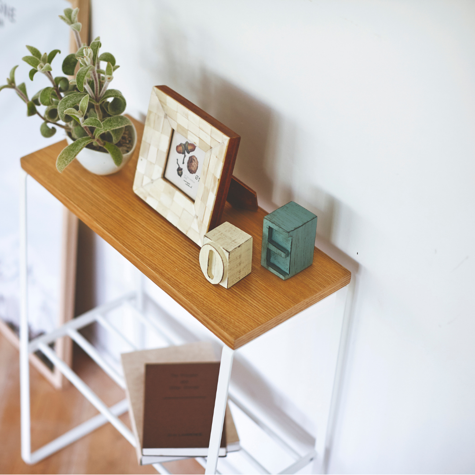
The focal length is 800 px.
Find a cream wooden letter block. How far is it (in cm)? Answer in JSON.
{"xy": [226, 255], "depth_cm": 109.6}
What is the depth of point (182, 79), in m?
1.347
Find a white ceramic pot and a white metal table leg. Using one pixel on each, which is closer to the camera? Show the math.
White ceramic pot: pixel (102, 158), depth ~ 130.0 cm
White metal table leg: pixel (24, 332), depth ~ 163.3 cm
Compare the depths: 130.0 < 163.3
Answer: white ceramic pot
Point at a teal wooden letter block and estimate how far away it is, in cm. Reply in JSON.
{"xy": [288, 240], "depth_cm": 111.5}
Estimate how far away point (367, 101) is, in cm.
109.3
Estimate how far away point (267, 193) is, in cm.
130.6
